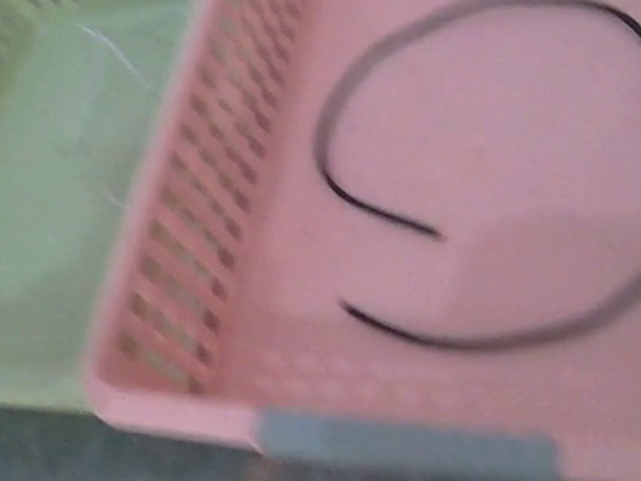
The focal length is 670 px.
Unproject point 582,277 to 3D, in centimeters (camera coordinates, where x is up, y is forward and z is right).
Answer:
(-1.4, 26.0, 10.1)

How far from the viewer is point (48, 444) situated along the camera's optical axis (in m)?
0.301

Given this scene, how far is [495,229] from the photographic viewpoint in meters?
0.282

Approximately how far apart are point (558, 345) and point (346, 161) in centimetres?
13.2

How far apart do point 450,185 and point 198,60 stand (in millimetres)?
120

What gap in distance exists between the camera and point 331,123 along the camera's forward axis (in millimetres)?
339

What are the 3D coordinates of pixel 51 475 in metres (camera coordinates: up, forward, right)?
(-0.107, 0.292, -0.123)

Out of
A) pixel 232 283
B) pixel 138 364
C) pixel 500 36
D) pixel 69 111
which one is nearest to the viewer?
pixel 138 364

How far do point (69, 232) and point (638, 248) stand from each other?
279 millimetres

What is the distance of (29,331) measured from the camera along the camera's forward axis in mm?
335

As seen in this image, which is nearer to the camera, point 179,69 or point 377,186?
point 179,69

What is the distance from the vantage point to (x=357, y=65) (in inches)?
13.88

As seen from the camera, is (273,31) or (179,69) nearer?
(179,69)

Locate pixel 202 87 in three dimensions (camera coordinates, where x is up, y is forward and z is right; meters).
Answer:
(0.062, 0.276, -0.049)

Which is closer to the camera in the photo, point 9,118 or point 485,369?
point 485,369

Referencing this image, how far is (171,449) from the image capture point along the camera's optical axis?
28.1 cm

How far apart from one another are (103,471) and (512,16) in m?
0.289

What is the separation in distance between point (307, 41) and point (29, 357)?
22.0cm

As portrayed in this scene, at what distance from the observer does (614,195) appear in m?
0.273

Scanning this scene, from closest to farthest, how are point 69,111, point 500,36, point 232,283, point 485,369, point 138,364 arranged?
point 138,364 < point 485,369 < point 232,283 < point 500,36 < point 69,111

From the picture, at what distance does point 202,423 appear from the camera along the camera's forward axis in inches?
7.38

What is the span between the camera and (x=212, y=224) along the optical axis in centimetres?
27.9

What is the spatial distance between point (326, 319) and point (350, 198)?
6.0 cm
